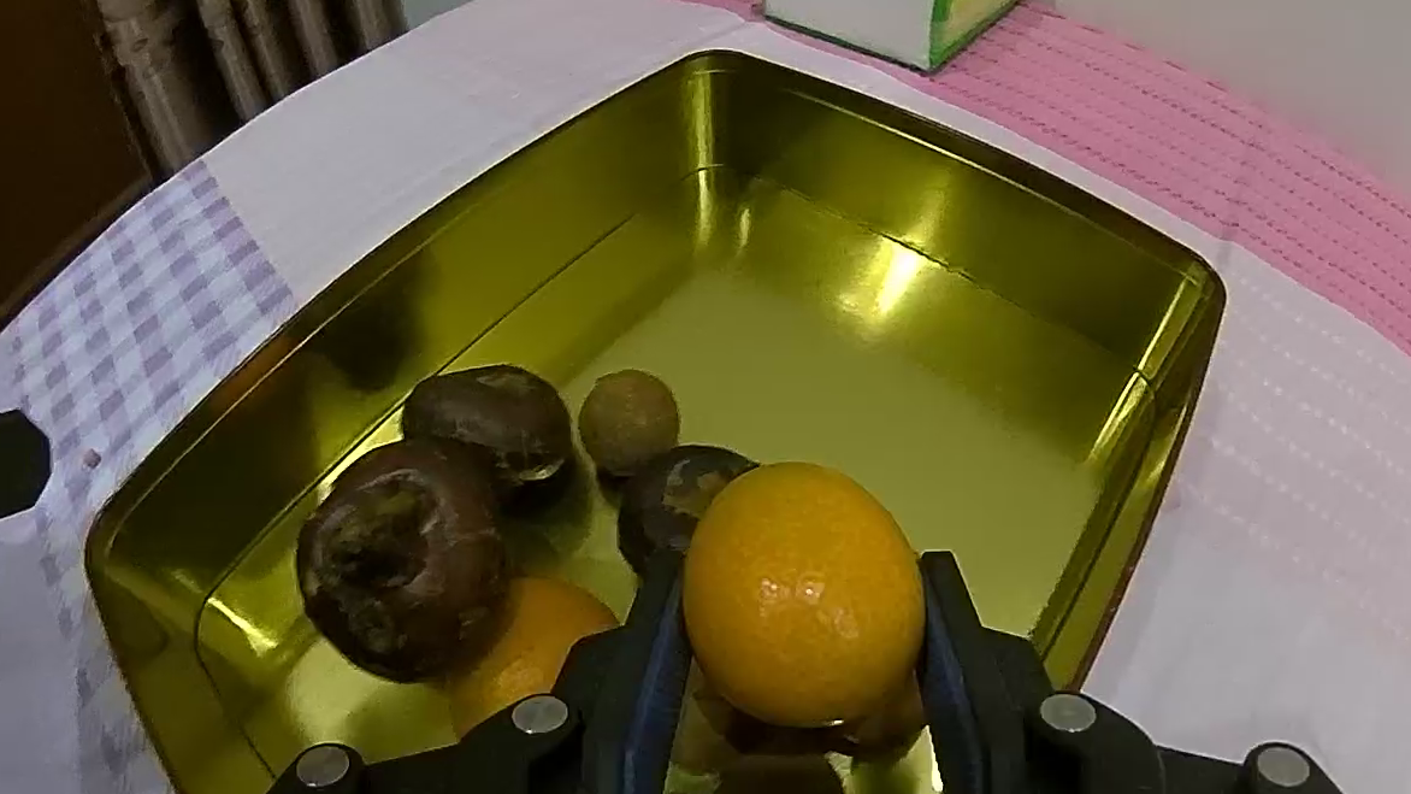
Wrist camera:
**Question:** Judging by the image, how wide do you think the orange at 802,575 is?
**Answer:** Maybe 34 mm.

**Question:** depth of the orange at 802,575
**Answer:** Approximately 97 mm.

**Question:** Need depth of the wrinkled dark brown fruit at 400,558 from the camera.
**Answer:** 107 mm from the camera.

